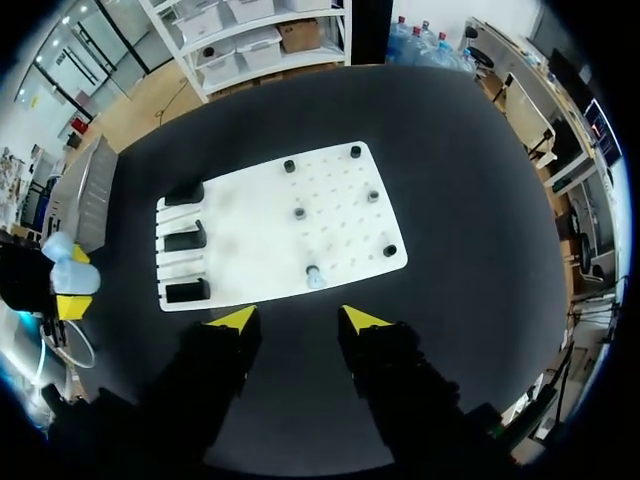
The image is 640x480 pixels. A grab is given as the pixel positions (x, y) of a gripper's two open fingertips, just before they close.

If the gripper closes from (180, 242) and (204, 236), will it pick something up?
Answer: No

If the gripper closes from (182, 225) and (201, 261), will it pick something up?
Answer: Yes

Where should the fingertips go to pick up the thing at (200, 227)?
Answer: [[191, 225], [192, 260]]

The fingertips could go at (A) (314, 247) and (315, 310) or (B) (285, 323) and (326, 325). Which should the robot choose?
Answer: A

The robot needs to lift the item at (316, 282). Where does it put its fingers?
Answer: [[304, 295], [328, 265]]

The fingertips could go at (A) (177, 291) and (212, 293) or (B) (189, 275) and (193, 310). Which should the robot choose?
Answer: B

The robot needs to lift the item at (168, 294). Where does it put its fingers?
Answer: [[191, 273], [196, 310]]

